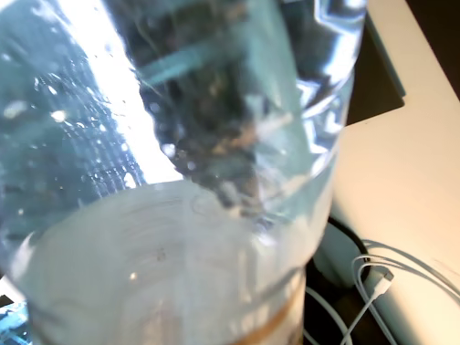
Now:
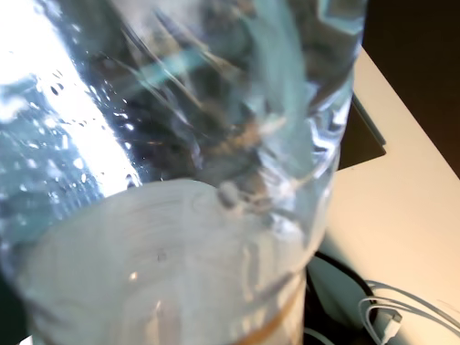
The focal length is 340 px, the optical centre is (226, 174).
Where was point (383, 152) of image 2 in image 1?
[401, 104]
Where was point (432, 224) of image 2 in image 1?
[439, 180]
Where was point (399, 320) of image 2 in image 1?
[390, 279]
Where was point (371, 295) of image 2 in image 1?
[366, 253]
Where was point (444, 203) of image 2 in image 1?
[455, 158]
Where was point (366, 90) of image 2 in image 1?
[392, 34]
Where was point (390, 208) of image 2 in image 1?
[398, 164]
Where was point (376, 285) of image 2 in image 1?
[372, 244]
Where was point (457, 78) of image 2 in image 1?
out of view
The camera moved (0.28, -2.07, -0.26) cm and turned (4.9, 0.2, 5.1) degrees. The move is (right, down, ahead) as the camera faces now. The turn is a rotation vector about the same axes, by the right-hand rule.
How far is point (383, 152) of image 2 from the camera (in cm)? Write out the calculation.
Same point in image 1: (401, 104)
Lens distortion: small
Corrected for the turn = (401, 104) rotated by (-4.9, -0.2, -5.1) degrees = (391, 119)
Shift in y = 119 − 152 = -33 px
Pixels from centre = 119 − 174 = -55 px
Depth = (focal length × move down − pixels from centre × move ahead) ÷ shift = (340 × (-2.07) − (-55) × (-0.26)) ÷ (-33) = (-703.8 − 14.3) ÷ (-33) = -718.1 ÷ (-33) = 21.8 cm
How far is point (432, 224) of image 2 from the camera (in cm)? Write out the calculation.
Same point in image 1: (439, 180)
Lens distortion: small
Corrected for the turn = (439, 180) rotated by (-4.9, -0.2, -5.1) degrees = (439, 190)
Shift in y = 190 − 224 = -34 px
Pixels from centre = 190 − 174 = 16 px
Depth = (focal length × move down − pixels from centre × move ahead) ÷ shift = (340 × (-2.07) − 16 × (-0.26)) ÷ (-34) = (-703.8 − (-4.16)) ÷ (-34) = -699.64 ÷ (-34) = 20.6 cm
